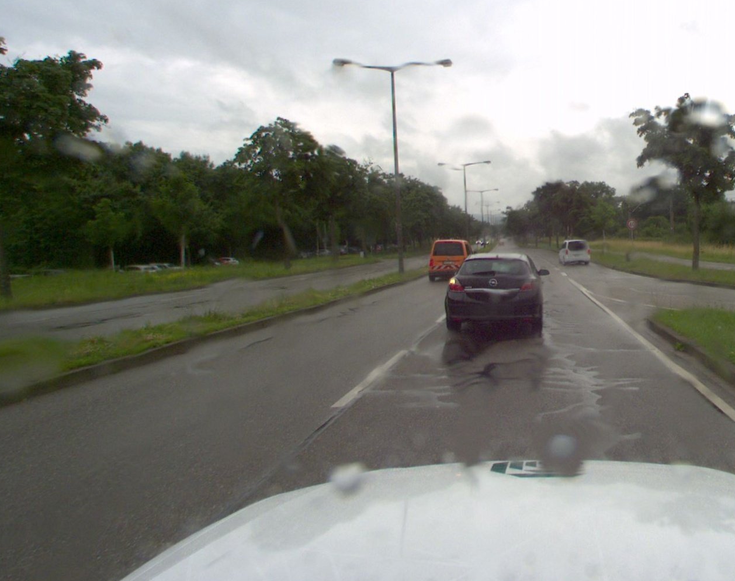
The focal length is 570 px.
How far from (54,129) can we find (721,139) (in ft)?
83.9

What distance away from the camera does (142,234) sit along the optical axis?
228 feet

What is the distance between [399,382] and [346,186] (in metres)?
53.6

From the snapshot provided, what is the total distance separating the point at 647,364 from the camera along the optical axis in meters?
6.49

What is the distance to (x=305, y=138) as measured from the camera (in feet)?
160

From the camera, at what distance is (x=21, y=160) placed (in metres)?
24.6

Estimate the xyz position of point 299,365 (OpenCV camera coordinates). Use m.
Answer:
(-0.78, 0.95, 8.09)

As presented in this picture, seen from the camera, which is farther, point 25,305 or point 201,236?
point 201,236

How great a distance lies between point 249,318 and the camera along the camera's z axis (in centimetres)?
1236

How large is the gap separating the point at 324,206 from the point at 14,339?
147 feet

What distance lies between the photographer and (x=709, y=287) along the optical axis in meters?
17.8

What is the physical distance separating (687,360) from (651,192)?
26995mm

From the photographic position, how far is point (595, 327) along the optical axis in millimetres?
9903

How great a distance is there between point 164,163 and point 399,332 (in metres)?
83.5

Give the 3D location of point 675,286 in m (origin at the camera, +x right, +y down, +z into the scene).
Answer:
(11.09, -0.03, 18.61)

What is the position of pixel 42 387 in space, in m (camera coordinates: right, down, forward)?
(-3.32, 0.99, 7.50)

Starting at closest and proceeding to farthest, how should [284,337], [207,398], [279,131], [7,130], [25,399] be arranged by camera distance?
[207,398], [25,399], [284,337], [7,130], [279,131]

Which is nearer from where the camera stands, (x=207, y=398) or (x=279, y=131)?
(x=207, y=398)

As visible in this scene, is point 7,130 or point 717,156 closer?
point 717,156

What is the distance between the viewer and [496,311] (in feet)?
28.7

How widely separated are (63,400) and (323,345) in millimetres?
3440

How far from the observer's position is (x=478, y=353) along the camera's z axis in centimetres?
844

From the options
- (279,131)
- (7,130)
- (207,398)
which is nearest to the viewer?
(207,398)
